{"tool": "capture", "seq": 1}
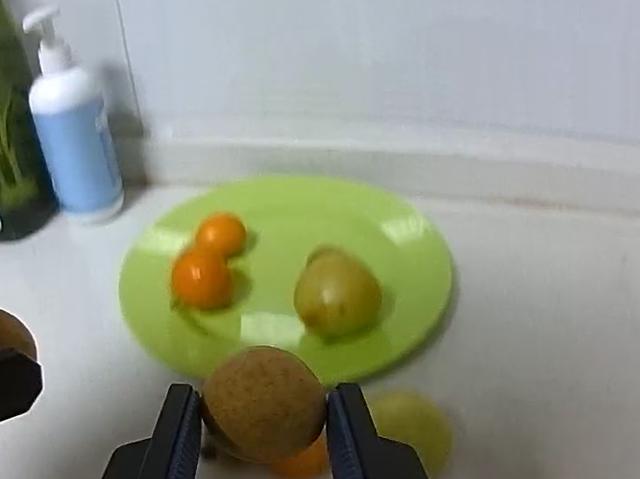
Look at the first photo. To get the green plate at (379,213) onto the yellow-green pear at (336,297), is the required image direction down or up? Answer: Down
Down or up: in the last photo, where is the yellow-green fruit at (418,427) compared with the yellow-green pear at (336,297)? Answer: Down
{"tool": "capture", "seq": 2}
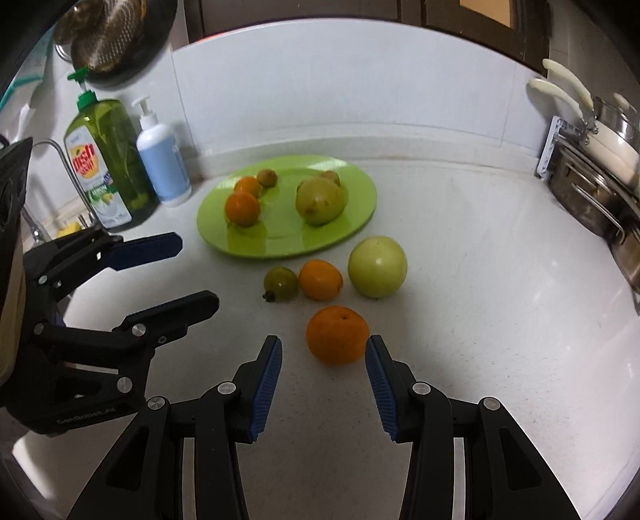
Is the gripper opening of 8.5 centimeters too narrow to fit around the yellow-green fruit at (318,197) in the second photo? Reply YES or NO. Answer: NO
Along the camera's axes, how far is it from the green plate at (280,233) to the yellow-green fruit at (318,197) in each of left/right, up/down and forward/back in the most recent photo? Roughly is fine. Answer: 4 centimeters right, then 3 centimeters up, then 3 centimeters back
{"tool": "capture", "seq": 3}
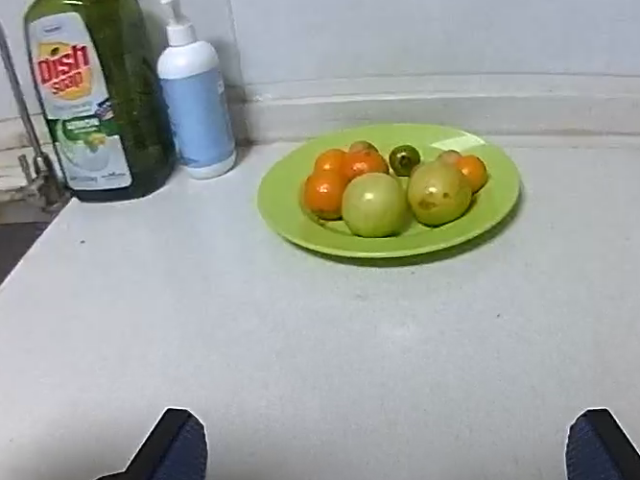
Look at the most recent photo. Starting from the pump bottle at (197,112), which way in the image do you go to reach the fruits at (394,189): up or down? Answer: Down
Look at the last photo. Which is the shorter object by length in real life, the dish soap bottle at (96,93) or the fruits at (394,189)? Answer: The fruits
